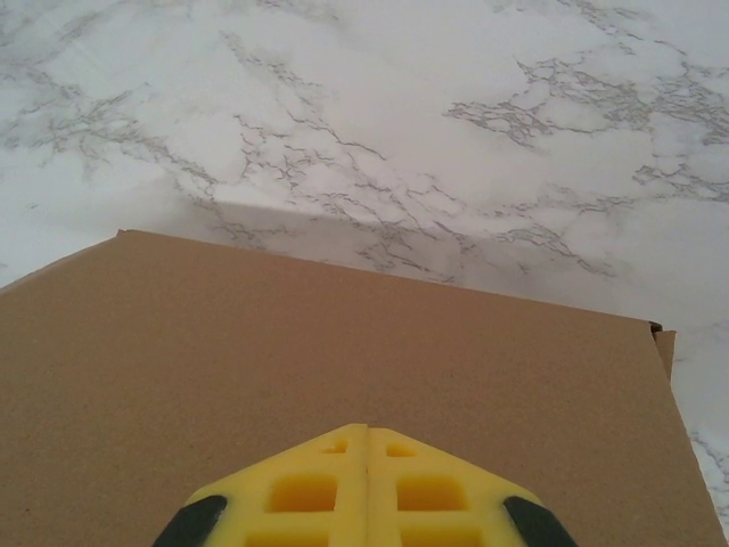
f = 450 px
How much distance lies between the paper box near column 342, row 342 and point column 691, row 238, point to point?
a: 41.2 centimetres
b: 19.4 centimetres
b
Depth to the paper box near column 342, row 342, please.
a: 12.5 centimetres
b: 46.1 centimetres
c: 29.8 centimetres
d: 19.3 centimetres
d
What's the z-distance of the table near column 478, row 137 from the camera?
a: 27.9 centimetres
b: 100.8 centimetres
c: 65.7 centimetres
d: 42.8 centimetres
a
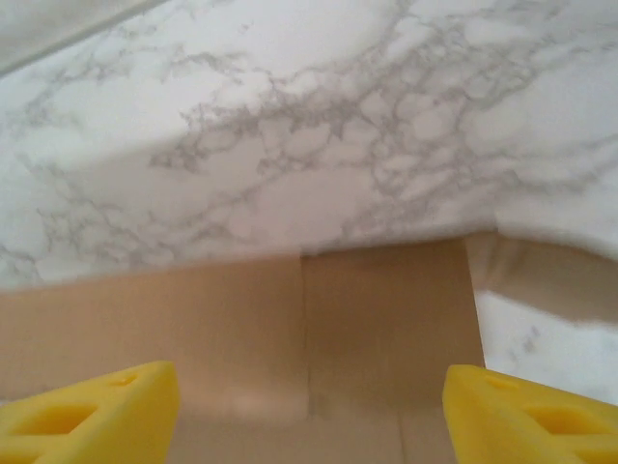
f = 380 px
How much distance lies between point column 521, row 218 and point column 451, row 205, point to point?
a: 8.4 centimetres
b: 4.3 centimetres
b
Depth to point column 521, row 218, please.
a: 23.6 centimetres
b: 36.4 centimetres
a
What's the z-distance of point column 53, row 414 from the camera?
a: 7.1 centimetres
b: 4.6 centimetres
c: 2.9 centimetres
a
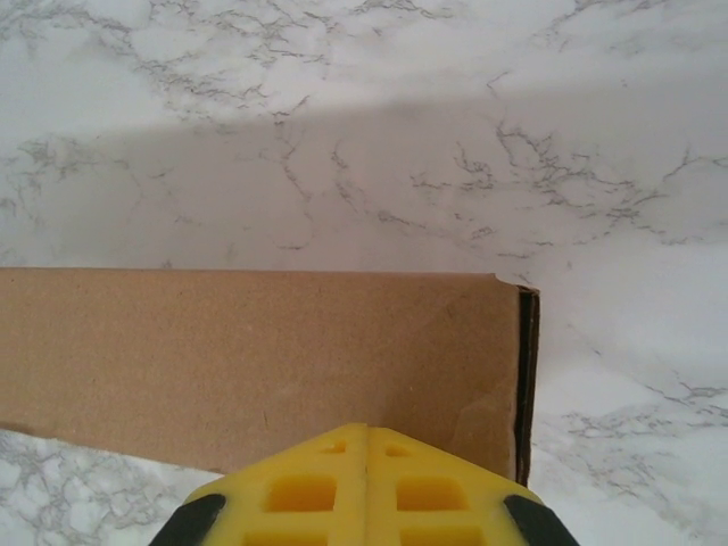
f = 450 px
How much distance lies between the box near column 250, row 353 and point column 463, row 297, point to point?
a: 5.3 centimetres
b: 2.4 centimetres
a
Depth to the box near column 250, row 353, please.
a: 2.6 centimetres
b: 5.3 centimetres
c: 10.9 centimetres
c
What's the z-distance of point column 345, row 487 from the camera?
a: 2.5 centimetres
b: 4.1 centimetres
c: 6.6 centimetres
c
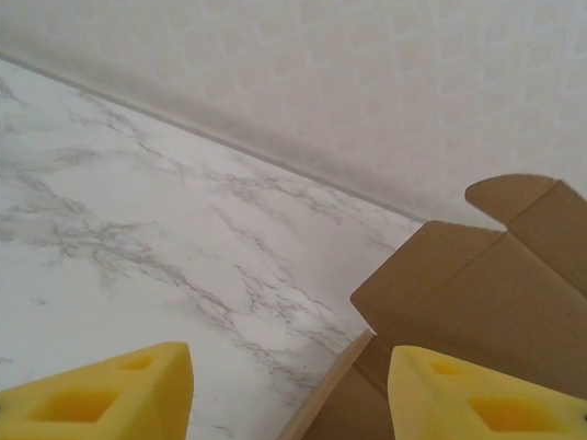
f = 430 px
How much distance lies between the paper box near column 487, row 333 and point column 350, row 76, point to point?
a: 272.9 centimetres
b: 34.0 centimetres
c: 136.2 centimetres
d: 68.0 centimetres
b
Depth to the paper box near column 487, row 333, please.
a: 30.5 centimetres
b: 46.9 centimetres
a
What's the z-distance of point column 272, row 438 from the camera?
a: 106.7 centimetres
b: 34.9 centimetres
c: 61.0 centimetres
b
